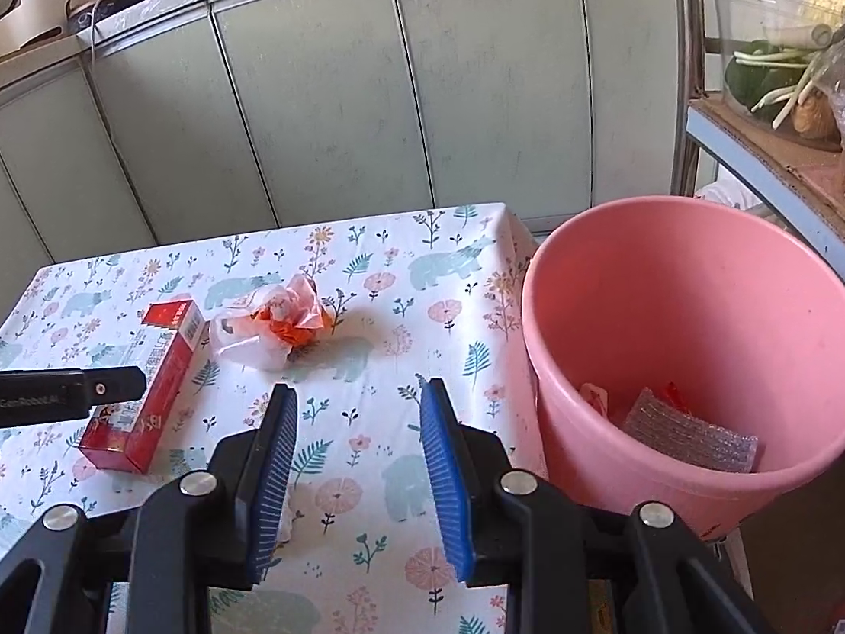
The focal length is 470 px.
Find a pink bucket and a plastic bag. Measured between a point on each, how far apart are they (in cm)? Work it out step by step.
Pink bucket: at (641, 292), depth ≈ 31.0 cm
Plastic bag: at (255, 334), depth ≈ 28.9 cm
Difference across the image ≈ 28.0 cm
Depth difference = 31.0 − 28.9 = 2.1 cm
Total distance = √(difference across the image² + depth difference²) = √(28.0² + 2.1²) = 28.1 cm
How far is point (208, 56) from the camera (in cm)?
94.6
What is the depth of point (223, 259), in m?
0.411
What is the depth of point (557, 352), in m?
0.296
